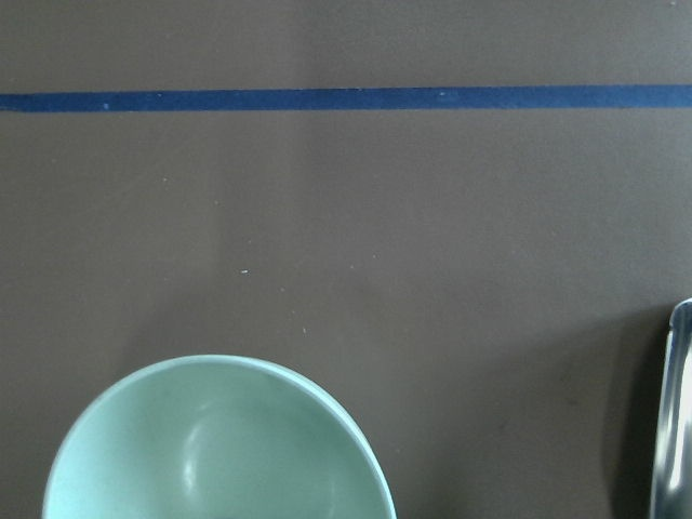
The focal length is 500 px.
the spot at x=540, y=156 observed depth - 0.23 m
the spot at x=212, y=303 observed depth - 0.24 m
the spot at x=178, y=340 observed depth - 0.24 m
